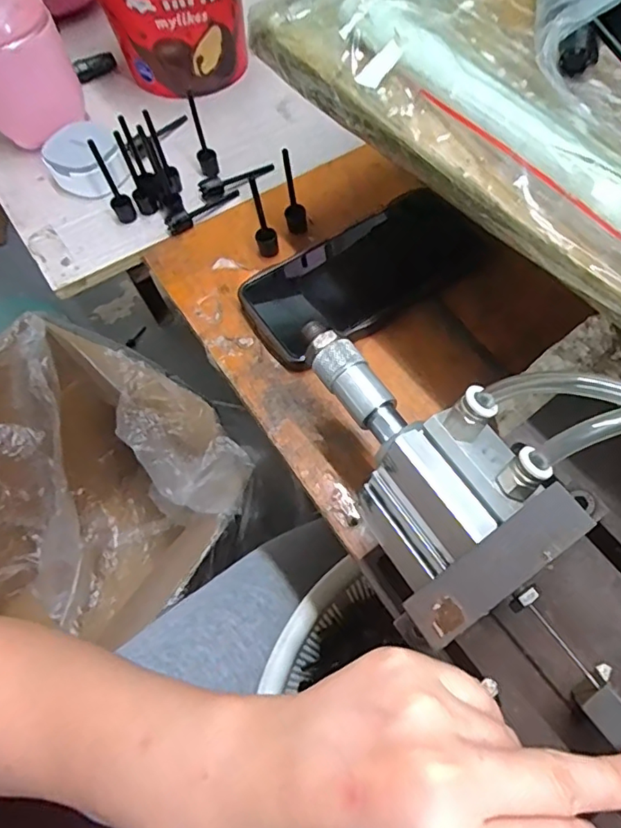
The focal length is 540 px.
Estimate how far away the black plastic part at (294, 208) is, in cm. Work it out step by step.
Edges: (282, 148), (305, 234)
Physical size parallel to the image plane ≈ 6.0 cm
Size in the image = sqrt((305 - 282)^2 + (234 - 148)^2) = 89 px
Depth = focal length * physical size / size in the image = 540 * 6.0 / 89 = 36.4 cm
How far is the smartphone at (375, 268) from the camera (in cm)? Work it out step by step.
Edges: (257, 335), (467, 220)
Physical size parallel to the image plane ≈ 16.1 cm
Size in the image = sqrt((467 - 257)^2 + (335 - 220)^2) = 239 px
Depth = focal length * physical size / size in the image = 540 * 16.1 / 239 = 36.4 cm
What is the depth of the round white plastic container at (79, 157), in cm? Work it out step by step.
Edges: (70, 124), (101, 199)
Physical size parallel to the image plane ≈ 6.3 cm
Size in the image = sqrt((101 - 70)^2 + (199 - 124)^2) = 81 px
Depth = focal length * physical size / size in the image = 540 * 6.3 / 81 = 42.0 cm
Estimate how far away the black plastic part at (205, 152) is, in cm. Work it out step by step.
Edges: (187, 92), (214, 179)
Physical size parallel to the image plane ≈ 6.8 cm
Size in the image = sqrt((214 - 187)^2 + (179 - 92)^2) = 91 px
Depth = focal length * physical size / size in the image = 540 * 6.8 / 91 = 40.4 cm
